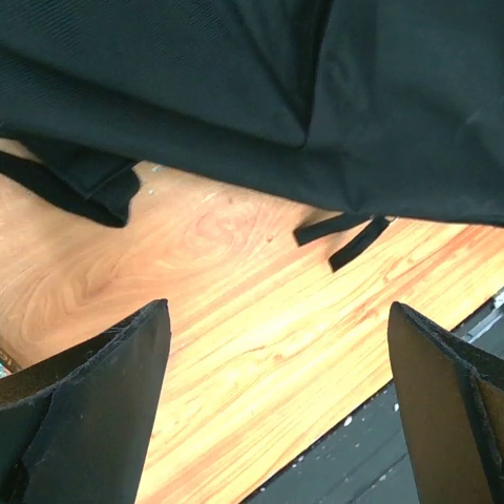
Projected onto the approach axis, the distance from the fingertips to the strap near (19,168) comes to 7.9 cm.
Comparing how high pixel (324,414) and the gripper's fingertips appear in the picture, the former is lower.
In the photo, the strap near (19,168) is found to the left of the gripper.
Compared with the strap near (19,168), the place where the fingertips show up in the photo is lower.
